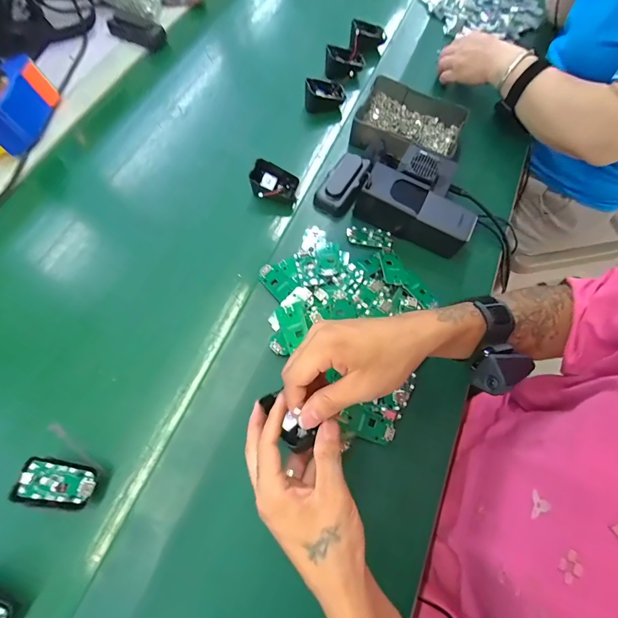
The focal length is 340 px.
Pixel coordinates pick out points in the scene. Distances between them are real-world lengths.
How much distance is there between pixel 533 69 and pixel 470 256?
294 millimetres

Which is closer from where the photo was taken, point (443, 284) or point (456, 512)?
point (456, 512)

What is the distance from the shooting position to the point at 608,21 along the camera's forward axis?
501mm

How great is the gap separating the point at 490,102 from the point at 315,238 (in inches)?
15.64

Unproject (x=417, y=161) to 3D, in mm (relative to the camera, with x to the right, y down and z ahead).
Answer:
(150, -205, 474)

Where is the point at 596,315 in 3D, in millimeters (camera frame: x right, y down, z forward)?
(262, 6, 311)

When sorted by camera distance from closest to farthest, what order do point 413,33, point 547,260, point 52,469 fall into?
point 52,469, point 413,33, point 547,260

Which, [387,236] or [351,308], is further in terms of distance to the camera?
[387,236]

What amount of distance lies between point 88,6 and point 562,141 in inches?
34.73

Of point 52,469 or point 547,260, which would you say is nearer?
point 52,469

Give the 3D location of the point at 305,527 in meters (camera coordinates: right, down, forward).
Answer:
(-0.003, 0.155, 0.241)

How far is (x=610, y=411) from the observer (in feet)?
0.800

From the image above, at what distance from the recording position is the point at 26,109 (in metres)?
0.527

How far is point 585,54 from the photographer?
52.8cm

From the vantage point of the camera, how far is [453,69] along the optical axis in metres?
0.583

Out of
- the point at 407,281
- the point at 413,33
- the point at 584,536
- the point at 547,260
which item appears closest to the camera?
the point at 584,536

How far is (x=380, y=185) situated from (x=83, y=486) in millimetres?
482

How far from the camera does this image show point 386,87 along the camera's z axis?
0.555m

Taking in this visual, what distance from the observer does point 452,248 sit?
0.484 meters

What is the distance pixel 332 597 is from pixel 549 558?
0.154 metres

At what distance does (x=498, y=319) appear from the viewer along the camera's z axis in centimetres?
30.7

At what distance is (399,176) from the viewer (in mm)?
465

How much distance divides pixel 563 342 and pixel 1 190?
76.2 cm
